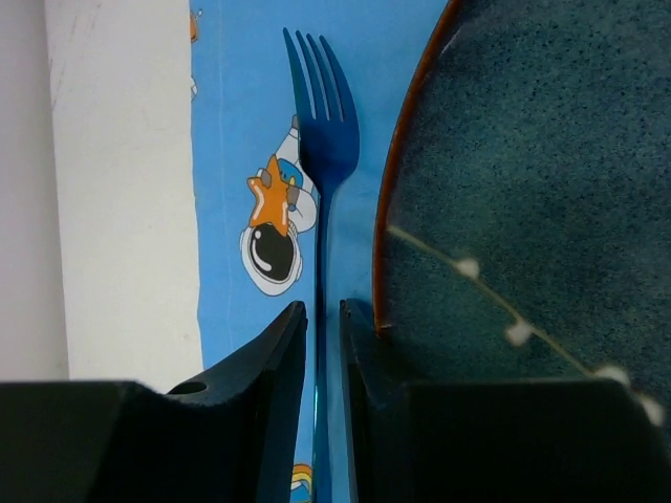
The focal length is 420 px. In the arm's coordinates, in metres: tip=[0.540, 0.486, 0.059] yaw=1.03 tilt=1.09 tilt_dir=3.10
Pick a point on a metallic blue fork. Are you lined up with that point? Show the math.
Metallic blue fork: pixel (323, 147)
Going straight down, the gripper lands at: (344, 305)
Gap right in the picture ≈ -0.002 m
Gap up in the picture ≈ 0.060 m
Picture right, in the arm's axes = (cos(yaw), sin(yaw)) = (cos(1.03), sin(1.03)) = (0.515, 0.857)
Picture up, in the arm's axes = (-sin(yaw), cos(yaw)) = (-0.857, 0.515)
Move = gap right * picture right + gap up * picture up = -0.002 * (0.515, 0.857) + 0.060 * (-0.857, 0.515) = (-0.052, 0.029) m
Target = tip + move = (0.540, 0.486) + (-0.052, 0.029) = (0.488, 0.515) m
Length of the move = sqrt((-0.052)^2 + 0.029^2) = 0.060 m
Lined up (within 0.02 m)? 0.060 >= 0.02, so no
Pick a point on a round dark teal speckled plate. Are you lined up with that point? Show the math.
Round dark teal speckled plate: pixel (524, 189)
Going straight down, the gripper lands at: (344, 305)
Gap right in the picture ≈ 0.072 m
Gap up in the picture ≈ 0.034 m
Picture right, in the arm's axes = (cos(yaw), sin(yaw)) = (cos(1.03), sin(1.03)) = (0.515, 0.857)
Picture up, in the arm's axes = (-sin(yaw), cos(yaw)) = (-0.857, 0.515)
Move = gap right * picture right + gap up * picture up = 0.072 * (0.515, 0.857) + 0.034 * (-0.857, 0.515) = (0.008, 0.079) m
Target = tip + move = (0.540, 0.486) + (0.008, 0.079) = (0.548, 0.565) m
Length of the move = sqrt(0.008^2 + 0.079^2) = 0.079 m
Lined up (within 0.02 m)? 0.079 >= 0.02, so no
